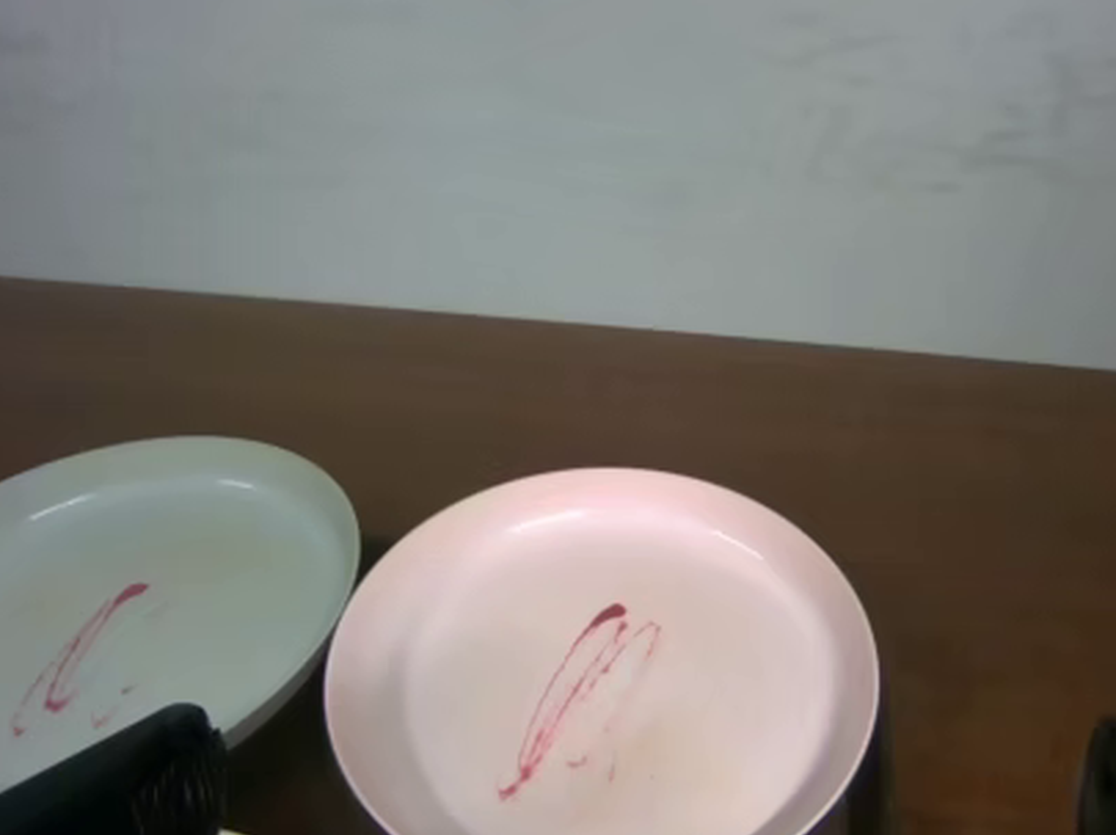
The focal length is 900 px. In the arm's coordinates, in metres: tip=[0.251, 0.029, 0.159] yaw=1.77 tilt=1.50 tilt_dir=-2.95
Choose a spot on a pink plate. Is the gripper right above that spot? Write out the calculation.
Pink plate: at (599, 682)
Going straight down, the gripper lands: below the image
Error right in the image ≈ -0.013 m
Error up in the image ≈ 0.173 m
Image right, in the arm's axes = (cos(yaw), sin(yaw)) = (cos(1.77), sin(1.77)) = (-0.198, 0.980)
Image up, in the arm's axes = (-sin(yaw), cos(yaw)) = (-0.980, -0.198)
Move = error right × image right + error up × image up = -0.013 × (-0.198, 0.980) + 0.173 × (-0.980, -0.198) = (-0.167, -0.047) m
Target = tip + move = (0.251, 0.029) + (-0.167, -0.047) = (0.084, -0.018) m
Distance to move = √((-0.167)² + (-0.047)²) = 0.173 m
Lined up (within 0.02 m)? 0.173 ≥ 0.02, so no
